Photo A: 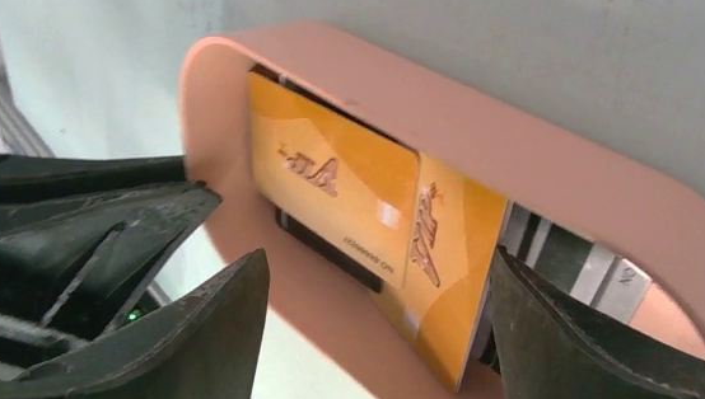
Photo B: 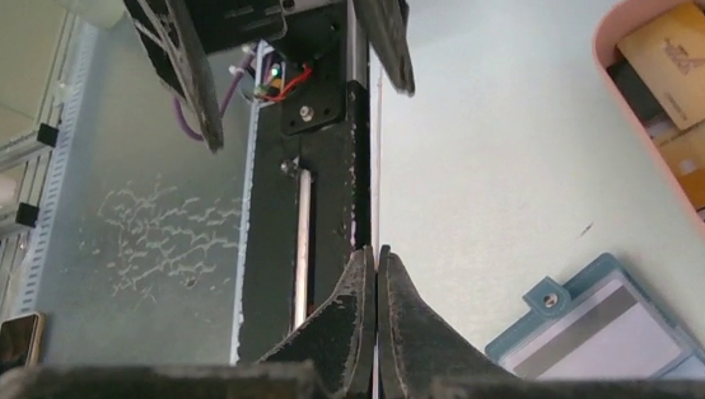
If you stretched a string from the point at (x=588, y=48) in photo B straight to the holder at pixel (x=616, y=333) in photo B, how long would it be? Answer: 213 millimeters
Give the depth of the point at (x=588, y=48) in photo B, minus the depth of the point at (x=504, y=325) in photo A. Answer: 278 millimeters
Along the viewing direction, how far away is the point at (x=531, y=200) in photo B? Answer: 388 millimeters
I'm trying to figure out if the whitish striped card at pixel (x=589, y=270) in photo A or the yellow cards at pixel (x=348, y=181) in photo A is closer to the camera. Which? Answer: The whitish striped card
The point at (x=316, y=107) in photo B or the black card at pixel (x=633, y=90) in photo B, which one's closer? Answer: The black card at pixel (x=633, y=90) in photo B
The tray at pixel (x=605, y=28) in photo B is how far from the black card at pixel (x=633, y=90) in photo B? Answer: 46 millimeters
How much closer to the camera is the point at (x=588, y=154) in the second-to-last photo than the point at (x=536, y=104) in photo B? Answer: 281 millimeters
